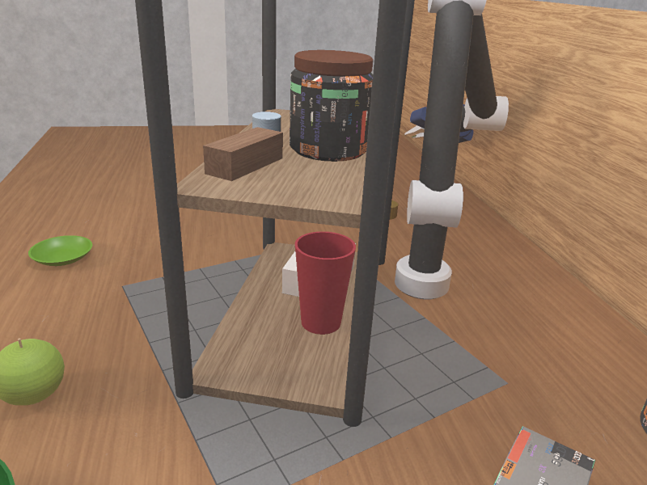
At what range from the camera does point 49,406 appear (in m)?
0.538

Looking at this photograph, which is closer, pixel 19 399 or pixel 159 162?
pixel 159 162

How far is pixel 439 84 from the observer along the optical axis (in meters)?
0.675

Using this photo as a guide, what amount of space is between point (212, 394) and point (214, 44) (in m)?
2.295

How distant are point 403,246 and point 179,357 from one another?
472 mm

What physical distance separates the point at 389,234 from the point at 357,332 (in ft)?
1.557

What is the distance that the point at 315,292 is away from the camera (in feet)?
2.011

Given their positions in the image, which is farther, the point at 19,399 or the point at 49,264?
the point at 49,264

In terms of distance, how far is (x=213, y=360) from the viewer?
595mm

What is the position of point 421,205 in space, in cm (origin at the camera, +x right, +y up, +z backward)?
(12.9, 4.8, -69.6)

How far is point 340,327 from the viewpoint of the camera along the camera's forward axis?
66.1cm

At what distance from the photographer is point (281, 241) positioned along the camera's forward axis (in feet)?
2.928

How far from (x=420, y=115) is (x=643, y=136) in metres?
0.424

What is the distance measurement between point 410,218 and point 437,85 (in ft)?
0.572

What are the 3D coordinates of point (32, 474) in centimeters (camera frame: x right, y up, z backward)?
(-25.6, -20.4, -46.7)

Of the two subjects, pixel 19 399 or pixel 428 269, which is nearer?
pixel 19 399

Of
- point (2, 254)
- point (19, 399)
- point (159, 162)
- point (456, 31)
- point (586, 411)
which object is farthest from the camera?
point (2, 254)

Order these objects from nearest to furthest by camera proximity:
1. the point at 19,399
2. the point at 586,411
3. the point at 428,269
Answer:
the point at 19,399 < the point at 586,411 < the point at 428,269

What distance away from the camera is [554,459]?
41.4 centimetres

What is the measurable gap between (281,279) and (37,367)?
0.333 m

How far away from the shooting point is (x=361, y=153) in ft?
1.861

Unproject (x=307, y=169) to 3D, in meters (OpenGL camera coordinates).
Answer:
(-0.016, 0.074, -0.535)

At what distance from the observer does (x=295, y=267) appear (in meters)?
0.710
